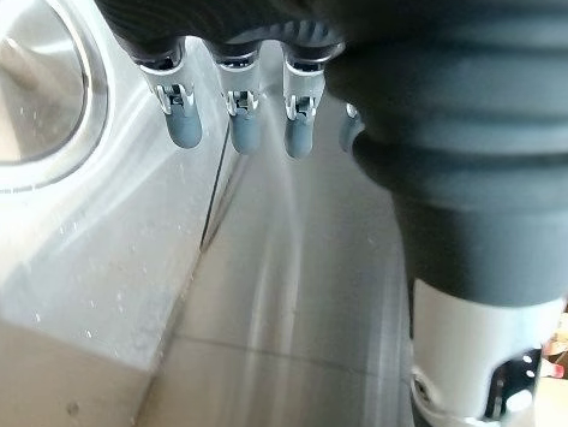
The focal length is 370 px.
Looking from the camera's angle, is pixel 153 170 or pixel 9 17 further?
pixel 153 170

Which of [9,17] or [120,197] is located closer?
[9,17]

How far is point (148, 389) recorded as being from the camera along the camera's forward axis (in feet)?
0.982

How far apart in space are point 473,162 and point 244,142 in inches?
5.72

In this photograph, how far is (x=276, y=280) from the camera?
31.6 centimetres

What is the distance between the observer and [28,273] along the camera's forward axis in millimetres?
217

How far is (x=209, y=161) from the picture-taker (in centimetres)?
39.7

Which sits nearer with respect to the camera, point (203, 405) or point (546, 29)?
point (546, 29)

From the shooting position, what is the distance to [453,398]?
7.4cm

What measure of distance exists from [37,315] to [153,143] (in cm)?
16.1

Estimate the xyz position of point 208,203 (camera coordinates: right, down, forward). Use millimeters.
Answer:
(-80, -10, 391)

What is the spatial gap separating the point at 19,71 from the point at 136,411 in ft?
0.829

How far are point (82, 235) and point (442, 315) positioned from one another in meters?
0.248

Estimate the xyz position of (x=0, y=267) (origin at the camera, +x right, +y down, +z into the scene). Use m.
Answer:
(-0.159, 0.030, 0.203)

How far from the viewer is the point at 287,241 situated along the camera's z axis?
0.335m

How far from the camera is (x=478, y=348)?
0.067 metres

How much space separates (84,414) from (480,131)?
29.4 centimetres

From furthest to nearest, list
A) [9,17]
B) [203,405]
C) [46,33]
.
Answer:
[203,405]
[46,33]
[9,17]

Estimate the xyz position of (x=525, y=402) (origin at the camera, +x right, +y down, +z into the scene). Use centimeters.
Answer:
(4.6, 3.6, 7.2)

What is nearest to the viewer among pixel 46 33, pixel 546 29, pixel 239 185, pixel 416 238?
pixel 546 29

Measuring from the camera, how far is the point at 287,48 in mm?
137

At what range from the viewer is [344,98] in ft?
0.208

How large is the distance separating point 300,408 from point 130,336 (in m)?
0.140
